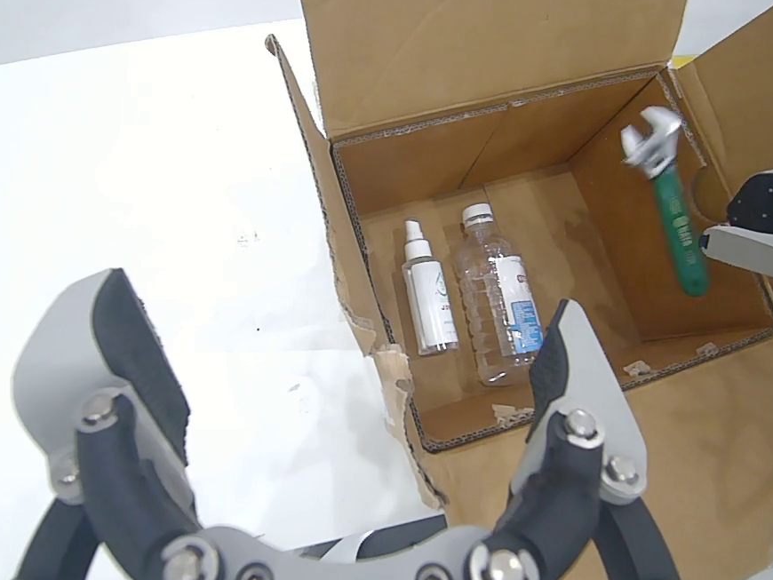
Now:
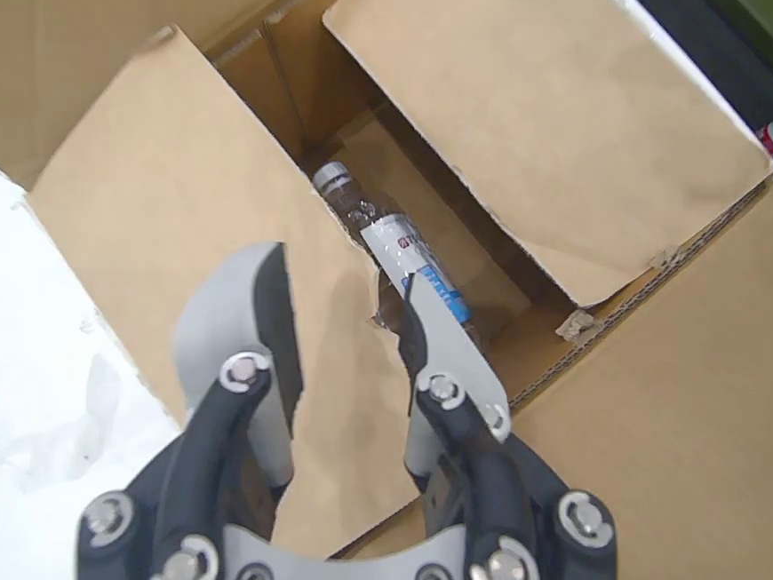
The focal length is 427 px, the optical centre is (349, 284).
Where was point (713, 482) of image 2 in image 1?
[702, 478]
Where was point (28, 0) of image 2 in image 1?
[408, 32]
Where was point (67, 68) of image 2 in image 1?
[399, 79]
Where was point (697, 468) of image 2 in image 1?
[694, 467]
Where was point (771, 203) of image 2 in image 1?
out of view
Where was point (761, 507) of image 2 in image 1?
[726, 500]
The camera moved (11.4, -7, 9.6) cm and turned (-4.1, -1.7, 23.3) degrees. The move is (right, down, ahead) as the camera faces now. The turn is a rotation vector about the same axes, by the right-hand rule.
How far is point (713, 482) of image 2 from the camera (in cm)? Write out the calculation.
Match in image 1: (702, 478)
Lens distortion: too large to triangulate
Depth ~ 15.1 cm
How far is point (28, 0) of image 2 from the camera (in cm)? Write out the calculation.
Match in image 1: (408, 32)
Lens distortion: too large to triangulate
Depth ~ 17.6 cm
